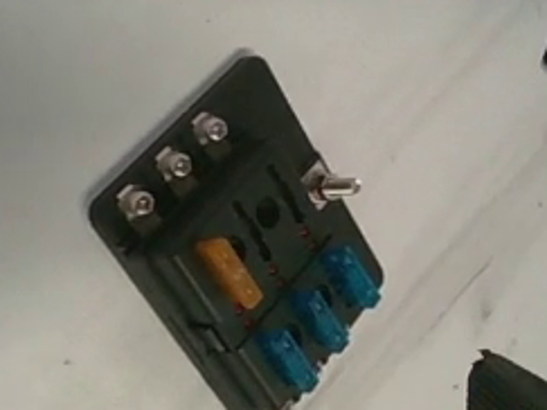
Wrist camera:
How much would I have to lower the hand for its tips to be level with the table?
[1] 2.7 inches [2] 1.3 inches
[1] 2.7 inches
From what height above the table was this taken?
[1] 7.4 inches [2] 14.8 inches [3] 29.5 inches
[1] 7.4 inches
